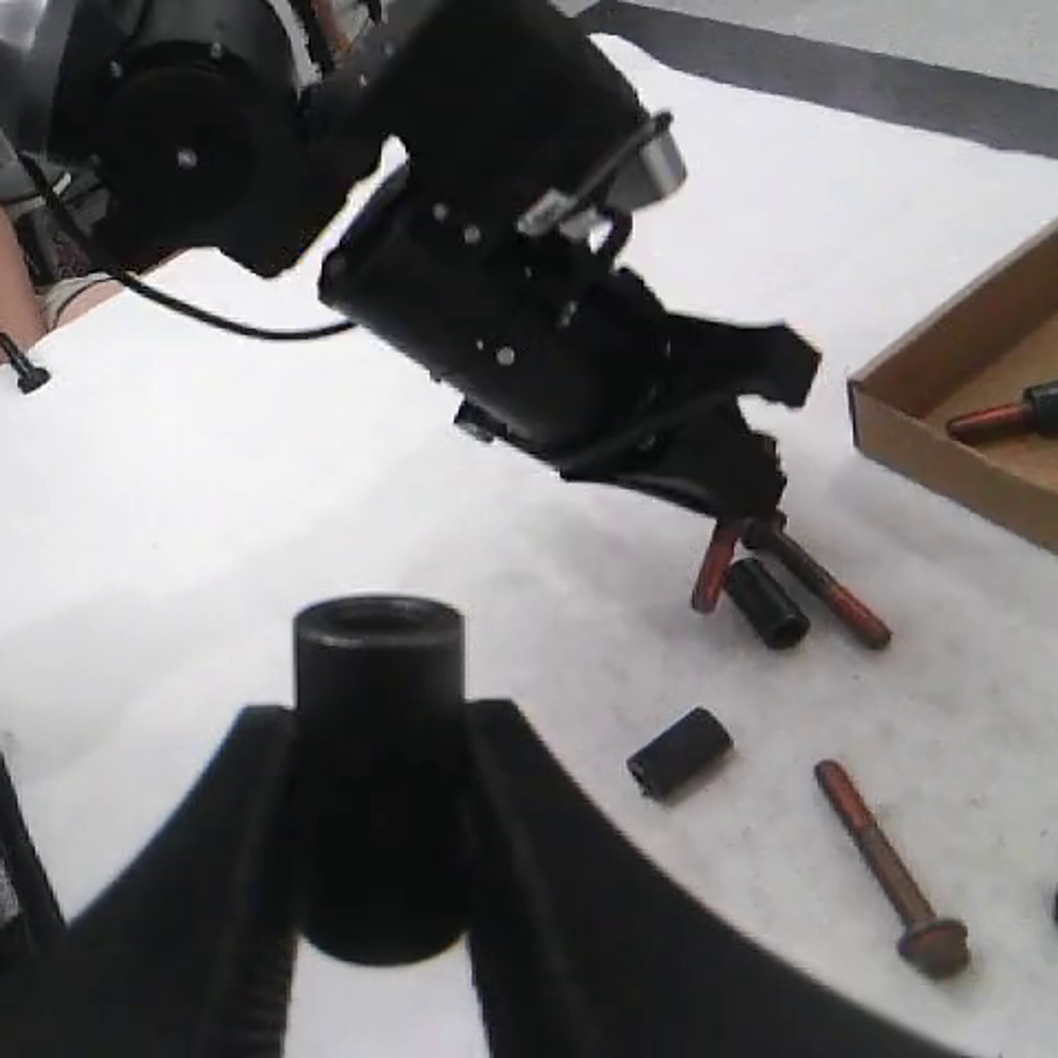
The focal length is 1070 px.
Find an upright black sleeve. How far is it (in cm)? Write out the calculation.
Location: (375, 664)
Endpoints: (378, 596), (378, 966)
Apparent span = 966 - 596 = 370 px
Actual span: about 3.8 cm
Distance from the camera = focal length * actual span / apparent span = 1070 * 3.8 / 370 = 11.0 cm
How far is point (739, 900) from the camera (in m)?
0.35
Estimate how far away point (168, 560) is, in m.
0.58
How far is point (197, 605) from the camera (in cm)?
54.6
